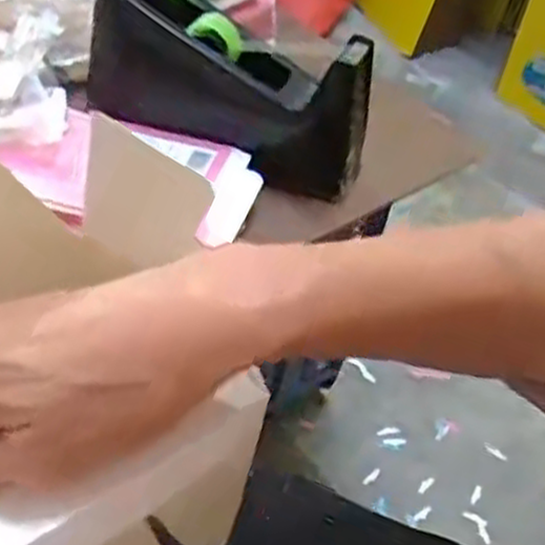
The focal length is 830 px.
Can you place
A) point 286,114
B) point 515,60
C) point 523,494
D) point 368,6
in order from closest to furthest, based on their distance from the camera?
point 286,114
point 523,494
point 515,60
point 368,6

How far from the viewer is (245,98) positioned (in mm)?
583

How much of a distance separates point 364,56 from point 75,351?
14.58 inches

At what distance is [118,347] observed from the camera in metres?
0.250

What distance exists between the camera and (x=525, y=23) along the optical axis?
4.105 feet

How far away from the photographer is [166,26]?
1.849 ft

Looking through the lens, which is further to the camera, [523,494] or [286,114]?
[523,494]

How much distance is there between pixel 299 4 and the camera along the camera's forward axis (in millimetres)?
1351

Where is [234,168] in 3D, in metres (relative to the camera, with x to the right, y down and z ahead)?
(-0.027, -0.072, 0.582)

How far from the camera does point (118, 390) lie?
24.9 centimetres

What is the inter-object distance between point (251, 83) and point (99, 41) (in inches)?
4.61

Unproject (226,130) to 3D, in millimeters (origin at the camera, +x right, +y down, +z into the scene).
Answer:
(-34, -103, 613)

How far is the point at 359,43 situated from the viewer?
557mm

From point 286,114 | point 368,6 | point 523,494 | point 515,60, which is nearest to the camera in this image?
point 286,114

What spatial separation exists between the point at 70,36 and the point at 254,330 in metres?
0.459

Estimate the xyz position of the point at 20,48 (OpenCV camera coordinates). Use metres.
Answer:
(-0.180, -0.159, 0.595)

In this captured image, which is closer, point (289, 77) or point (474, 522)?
point (289, 77)

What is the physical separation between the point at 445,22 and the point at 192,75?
42.59 inches

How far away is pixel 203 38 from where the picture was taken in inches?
22.22

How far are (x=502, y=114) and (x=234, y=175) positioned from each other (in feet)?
3.710

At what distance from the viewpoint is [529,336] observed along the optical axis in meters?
0.333

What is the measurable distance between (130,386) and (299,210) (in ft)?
1.152
